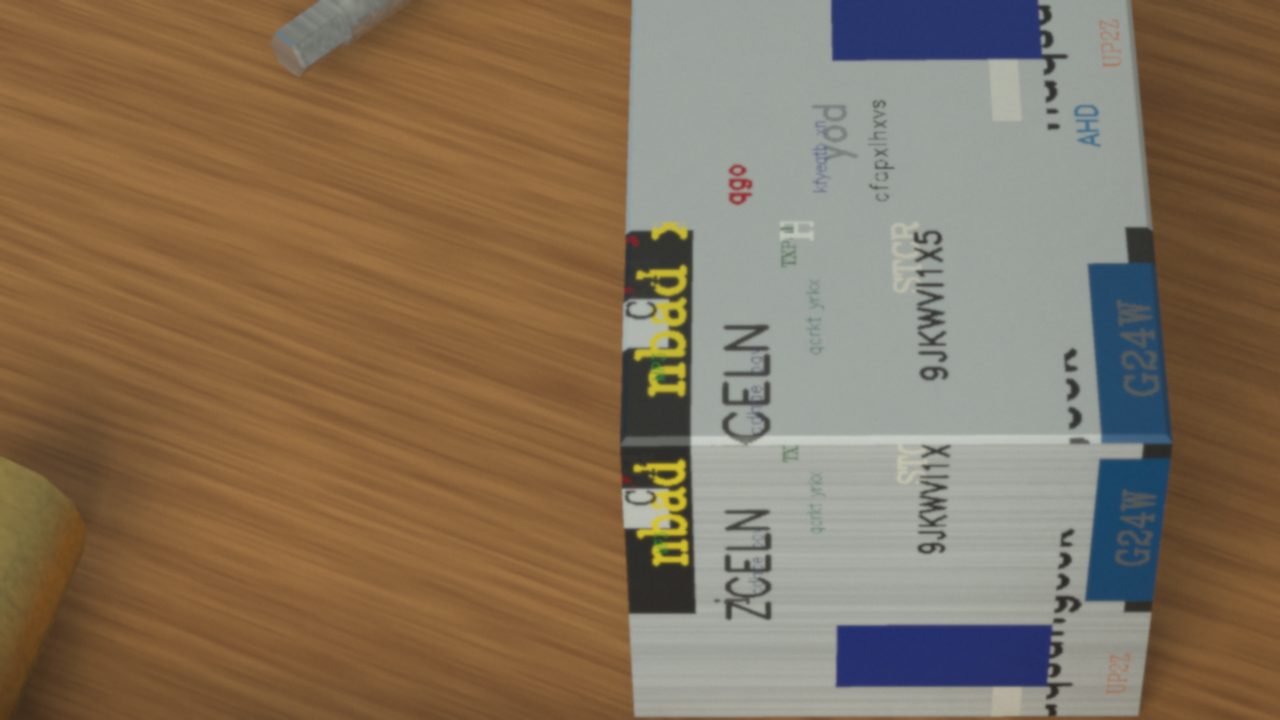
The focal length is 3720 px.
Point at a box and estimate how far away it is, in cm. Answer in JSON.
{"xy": [889, 360], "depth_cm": 47.1}
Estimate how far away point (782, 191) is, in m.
0.490
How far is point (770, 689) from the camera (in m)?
0.504
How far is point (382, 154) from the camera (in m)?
0.580
